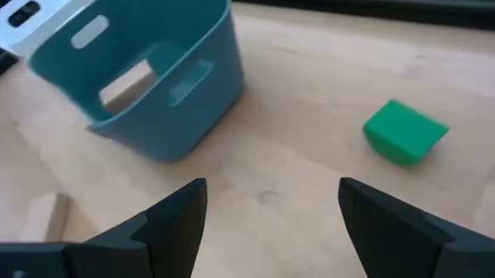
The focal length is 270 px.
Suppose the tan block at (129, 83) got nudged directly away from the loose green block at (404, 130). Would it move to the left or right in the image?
Left
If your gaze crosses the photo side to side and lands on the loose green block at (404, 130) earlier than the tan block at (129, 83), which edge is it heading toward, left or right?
Left
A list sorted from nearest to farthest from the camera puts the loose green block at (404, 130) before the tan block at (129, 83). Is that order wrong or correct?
Correct
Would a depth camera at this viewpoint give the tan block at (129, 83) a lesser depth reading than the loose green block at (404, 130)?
No
